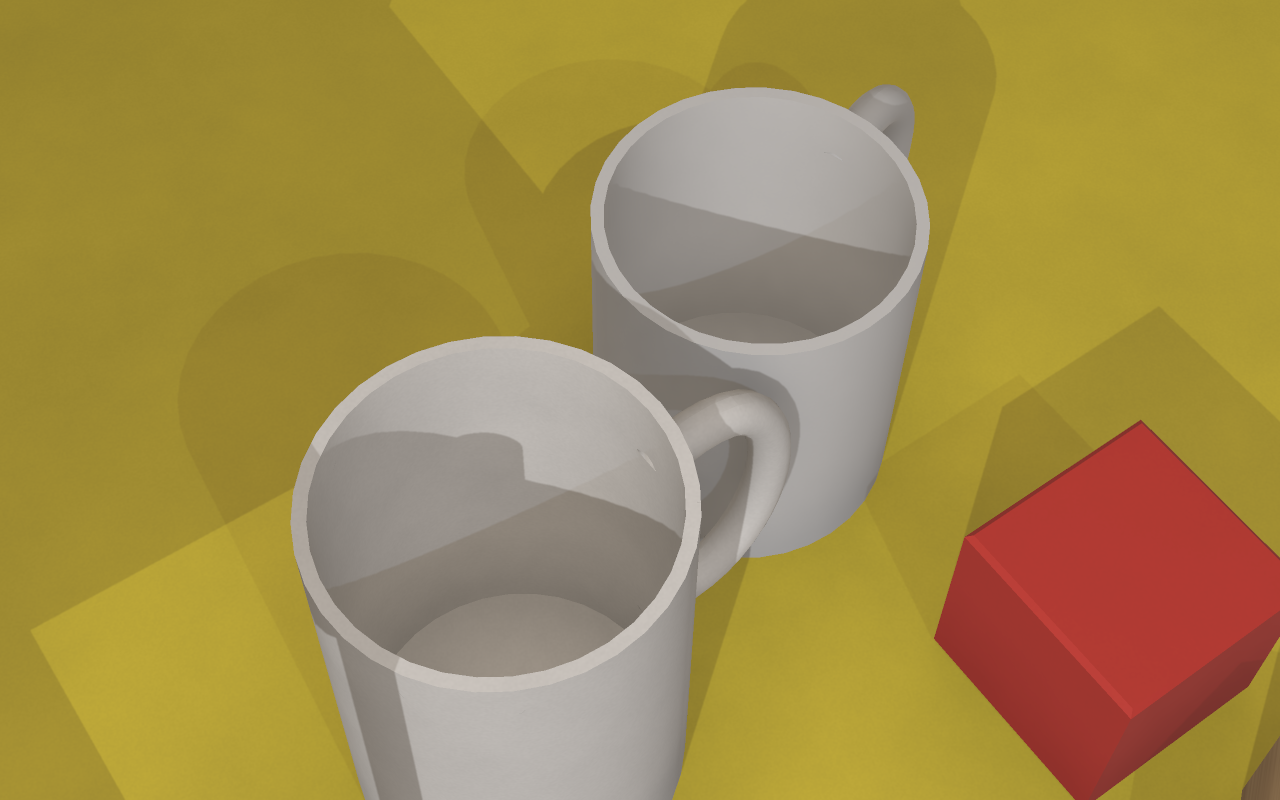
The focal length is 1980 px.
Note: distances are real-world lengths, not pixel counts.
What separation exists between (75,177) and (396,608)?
0.605 ft

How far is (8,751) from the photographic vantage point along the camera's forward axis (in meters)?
0.474

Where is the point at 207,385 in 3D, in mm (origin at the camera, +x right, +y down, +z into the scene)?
(-116, -4, 532)

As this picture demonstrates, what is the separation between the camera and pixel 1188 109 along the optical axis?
588mm

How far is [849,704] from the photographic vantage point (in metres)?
0.483

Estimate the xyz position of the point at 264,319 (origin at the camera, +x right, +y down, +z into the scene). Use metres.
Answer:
(-0.103, -0.022, 0.544)

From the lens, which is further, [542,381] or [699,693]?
[699,693]

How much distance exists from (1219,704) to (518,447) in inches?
7.20

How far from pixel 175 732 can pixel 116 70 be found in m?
0.217

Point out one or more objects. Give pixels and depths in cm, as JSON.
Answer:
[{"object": "mug", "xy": [767, 266], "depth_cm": 52.3}]

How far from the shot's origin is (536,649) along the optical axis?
486 mm

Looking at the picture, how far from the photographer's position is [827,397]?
0.448m

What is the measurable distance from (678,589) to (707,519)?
11.7cm

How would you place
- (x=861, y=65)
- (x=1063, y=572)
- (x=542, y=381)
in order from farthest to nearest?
(x=861, y=65) > (x=1063, y=572) > (x=542, y=381)

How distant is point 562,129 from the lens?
1.908 feet

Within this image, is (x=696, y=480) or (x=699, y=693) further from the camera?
(x=699, y=693)

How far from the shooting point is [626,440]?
0.414m

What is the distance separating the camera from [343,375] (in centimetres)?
53.4
